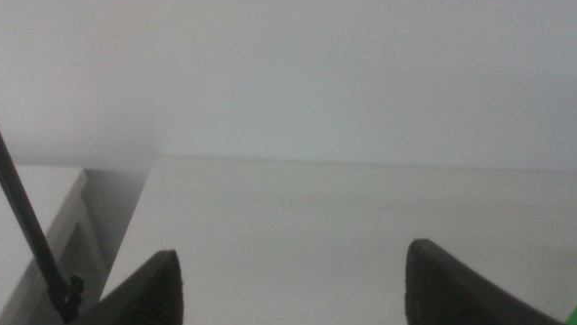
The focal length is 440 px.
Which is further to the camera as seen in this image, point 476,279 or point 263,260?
point 263,260

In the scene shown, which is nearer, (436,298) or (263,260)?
(436,298)

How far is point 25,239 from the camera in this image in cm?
51.7

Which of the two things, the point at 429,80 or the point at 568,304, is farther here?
the point at 429,80

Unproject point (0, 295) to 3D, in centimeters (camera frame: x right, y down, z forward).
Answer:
(-32.9, 15.2, 50.4)

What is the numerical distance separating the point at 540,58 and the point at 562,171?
213mm

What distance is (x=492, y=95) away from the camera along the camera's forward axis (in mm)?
627

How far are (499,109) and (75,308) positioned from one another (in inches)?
25.64

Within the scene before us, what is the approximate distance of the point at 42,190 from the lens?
653mm

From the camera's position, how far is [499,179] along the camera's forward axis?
68.4 cm

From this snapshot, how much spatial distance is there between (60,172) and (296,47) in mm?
411

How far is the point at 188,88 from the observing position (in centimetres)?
64.5

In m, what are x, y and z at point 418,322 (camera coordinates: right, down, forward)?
(0.033, 0.040, 0.111)

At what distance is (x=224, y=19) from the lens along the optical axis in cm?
57.9

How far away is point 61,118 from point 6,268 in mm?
251

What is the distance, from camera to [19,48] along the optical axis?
61.9 cm

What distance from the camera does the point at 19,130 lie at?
70.7cm

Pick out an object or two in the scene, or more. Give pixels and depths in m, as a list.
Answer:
- thin dark rod (16, 203): 0.478 m
